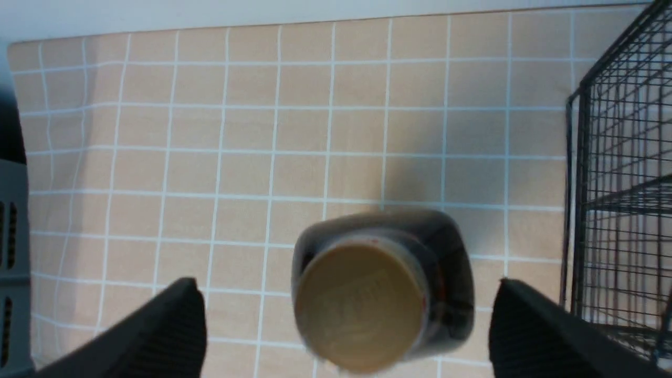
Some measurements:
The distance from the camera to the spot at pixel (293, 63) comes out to 42.4 cm.
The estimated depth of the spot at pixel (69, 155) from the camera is 45.5 cm.
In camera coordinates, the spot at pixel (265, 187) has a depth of 41.3 cm.
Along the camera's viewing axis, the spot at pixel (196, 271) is 41.3 cm out.
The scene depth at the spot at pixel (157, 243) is 42.4 cm.
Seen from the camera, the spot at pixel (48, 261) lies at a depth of 44.2 cm.
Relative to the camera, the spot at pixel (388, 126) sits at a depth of 40.0 cm.
